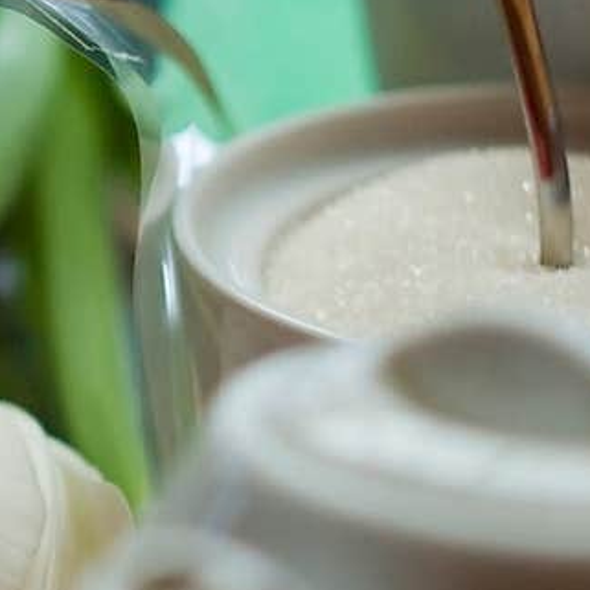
How much further from the lens than the spot at pixel [546, 482] is the spot at pixel [546, 217]? A rough figure will do. Write numbers in words. Answer: fifteen centimetres
Depth to the green tulip leaf seen at [85, 283], please. A rough figure will do. Write numbers in words. Answer: sixty-nine centimetres
Find the distance between the spot at pixel [331, 465] and the camera. A rough figure will do. Write numbers in words. Answer: forty-seven centimetres
How far is the spot at pixel [107, 285] from where the picture was taken? A rough figure will do. Write numbers in words. Answer: sixty-nine centimetres
Estimate the distance that separates the green tulip leaf seen at [85, 283] and the spot at pixel [331, 465]. A rough figure will do. Write numbers in words. Answer: twenty-two centimetres
Between the spot at pixel [546, 217] and the spot at pixel [546, 482], how far is it? A rough figure will do. Write numbers in words. Answer: sixteen centimetres
